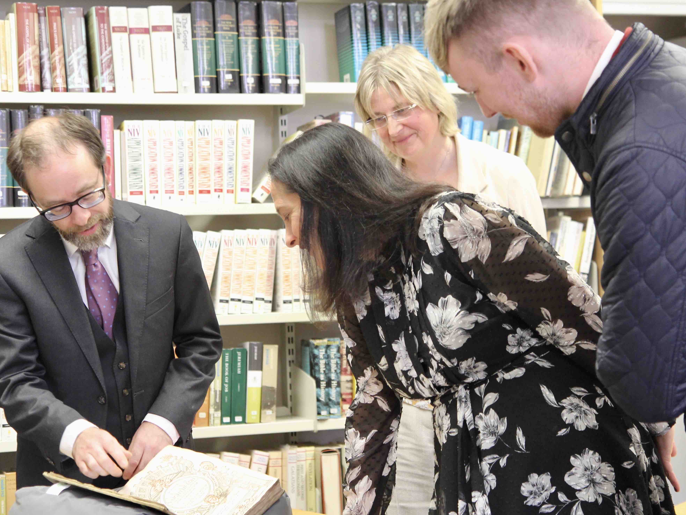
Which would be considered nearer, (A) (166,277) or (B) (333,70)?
(A) (166,277)

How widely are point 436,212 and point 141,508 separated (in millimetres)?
699

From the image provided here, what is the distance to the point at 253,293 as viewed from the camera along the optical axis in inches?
121

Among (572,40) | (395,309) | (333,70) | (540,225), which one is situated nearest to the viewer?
(572,40)

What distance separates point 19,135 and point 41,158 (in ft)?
0.55

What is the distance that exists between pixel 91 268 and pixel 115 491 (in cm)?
75

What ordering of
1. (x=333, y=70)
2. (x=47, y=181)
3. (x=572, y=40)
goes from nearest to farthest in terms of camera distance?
(x=572, y=40) < (x=47, y=181) < (x=333, y=70)

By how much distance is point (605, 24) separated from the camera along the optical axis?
102 centimetres

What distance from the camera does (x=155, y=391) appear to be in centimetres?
206

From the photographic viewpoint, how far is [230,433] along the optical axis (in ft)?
9.98

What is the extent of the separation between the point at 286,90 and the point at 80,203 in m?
1.34

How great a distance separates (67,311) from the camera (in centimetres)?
197

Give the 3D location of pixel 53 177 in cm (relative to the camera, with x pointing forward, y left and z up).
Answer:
(193, 68, 19)

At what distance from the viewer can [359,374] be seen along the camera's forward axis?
1562mm

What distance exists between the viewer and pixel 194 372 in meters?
2.08

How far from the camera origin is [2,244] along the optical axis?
204 cm

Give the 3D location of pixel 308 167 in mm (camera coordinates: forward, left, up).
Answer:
(1444, 62, 160)

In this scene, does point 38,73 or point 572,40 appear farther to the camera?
point 38,73

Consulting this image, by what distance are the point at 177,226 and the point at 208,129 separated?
98 centimetres

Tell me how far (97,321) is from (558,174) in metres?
2.04

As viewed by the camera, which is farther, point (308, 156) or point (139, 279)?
point (139, 279)

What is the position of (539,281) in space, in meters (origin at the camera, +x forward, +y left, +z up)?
(1.25, -0.30, -0.04)

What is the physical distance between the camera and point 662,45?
1.00m
